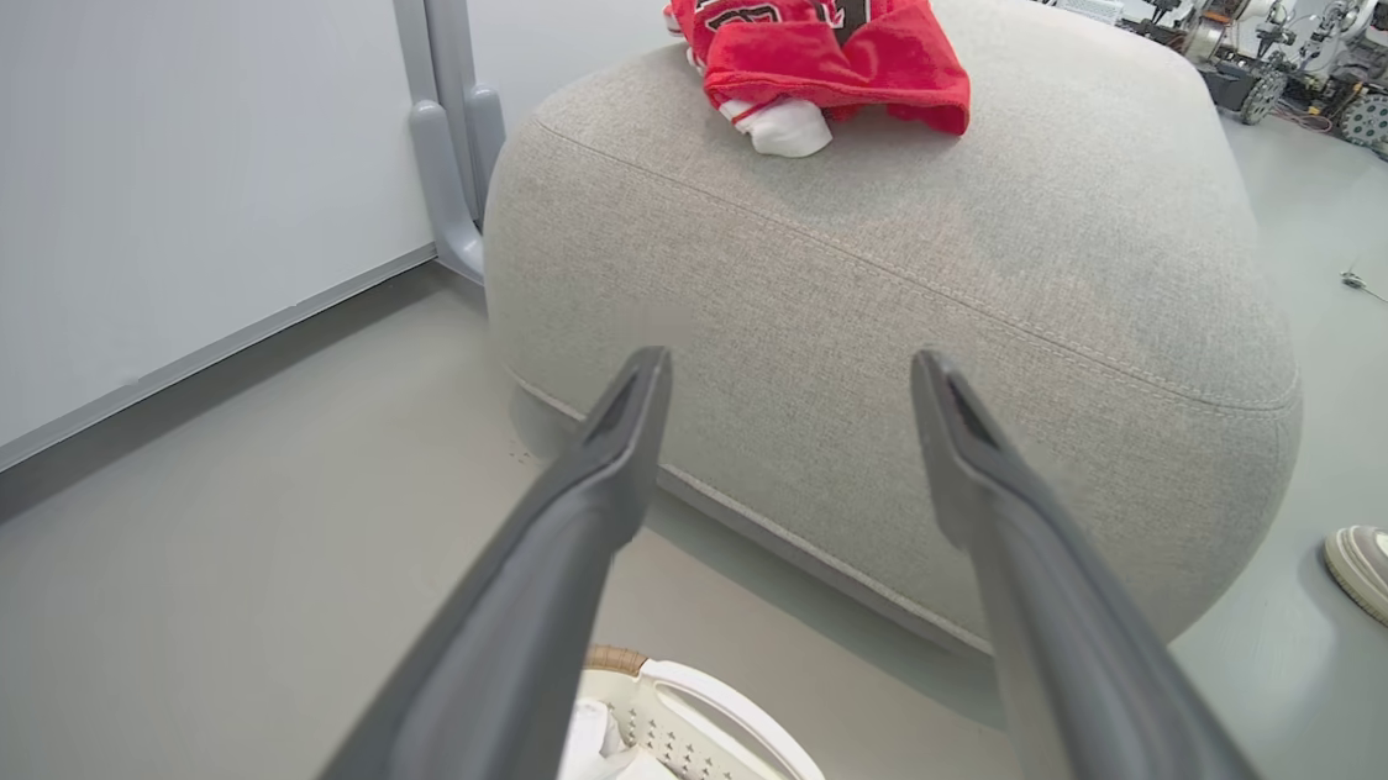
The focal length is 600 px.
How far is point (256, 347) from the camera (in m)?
0.65
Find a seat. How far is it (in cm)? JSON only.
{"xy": [907, 258], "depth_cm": 34.7}
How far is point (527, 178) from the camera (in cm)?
42.2
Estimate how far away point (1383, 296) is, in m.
1.26
